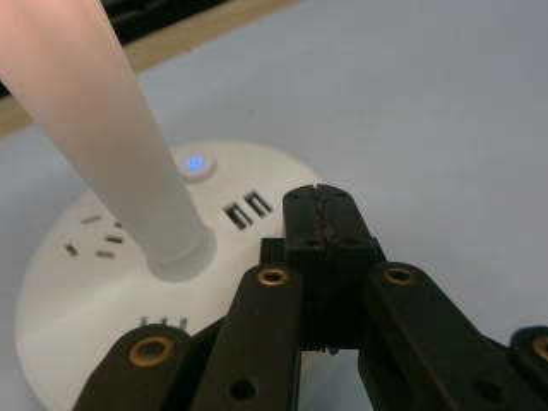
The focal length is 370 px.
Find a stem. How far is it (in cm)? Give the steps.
Location: (96, 129)
Edges: (56, 145), (136, 80)
Size in the image = sqrt((136 - 56)^2 + (145 - 80)^2) = 103 px
True size: about 2.2 cm
Distance from the camera = focal length * true size / size in the image = 370 * 2.2 / 103 = 7.9 cm
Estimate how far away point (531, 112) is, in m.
0.192
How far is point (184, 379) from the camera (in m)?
0.054
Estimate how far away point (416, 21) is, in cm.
26.5
